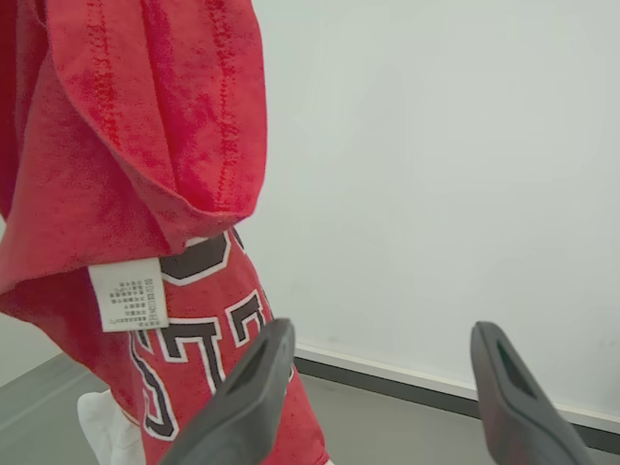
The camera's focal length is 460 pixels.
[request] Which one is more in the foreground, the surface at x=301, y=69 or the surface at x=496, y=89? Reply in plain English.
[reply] Looks like the surface at x=496, y=89.
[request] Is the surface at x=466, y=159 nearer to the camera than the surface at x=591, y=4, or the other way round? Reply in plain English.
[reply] The surface at x=591, y=4 is closest.
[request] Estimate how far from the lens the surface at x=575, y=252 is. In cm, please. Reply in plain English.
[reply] Around 59.6 centimetres.
